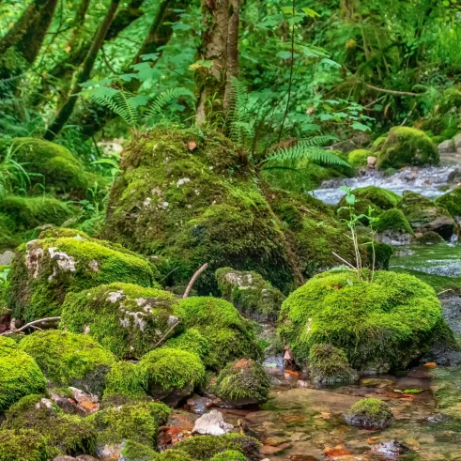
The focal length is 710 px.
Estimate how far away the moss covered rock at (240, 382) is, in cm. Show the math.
Edge pixels: (210, 387), (270, 387)
Real span ~ 32.6 cm
Span in pixels = 270 - 210 = 60 px
Depth = focal length * real span / span in pixels = 710 * 32.6 / 60 = 385.8 cm
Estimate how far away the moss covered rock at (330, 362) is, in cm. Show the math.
Edge pixels: (308, 373), (358, 373)
Real span ~ 30.2 cm
Span in pixels = 358 - 308 = 50 px
Depth = focal length * real span / span in pixels = 710 * 30.2 / 50 = 428.8 cm
